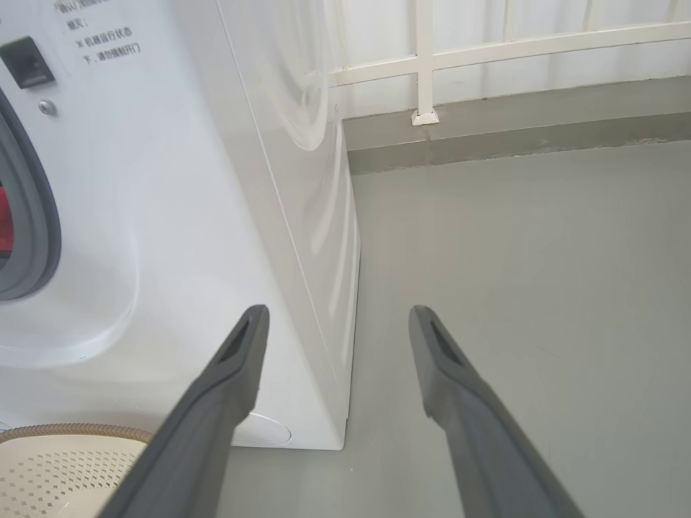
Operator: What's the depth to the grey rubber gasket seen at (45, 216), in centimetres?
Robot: Roughly 22.6 centimetres.
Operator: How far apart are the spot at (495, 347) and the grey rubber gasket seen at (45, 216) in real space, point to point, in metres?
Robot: I'd say 0.538 metres.
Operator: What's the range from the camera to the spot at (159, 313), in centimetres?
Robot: About 25.4 centimetres.
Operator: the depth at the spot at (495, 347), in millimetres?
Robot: Estimated at 517 millimetres.
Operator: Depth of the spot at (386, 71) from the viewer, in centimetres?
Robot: It's 83.4 centimetres away.
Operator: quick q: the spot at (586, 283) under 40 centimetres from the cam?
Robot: No
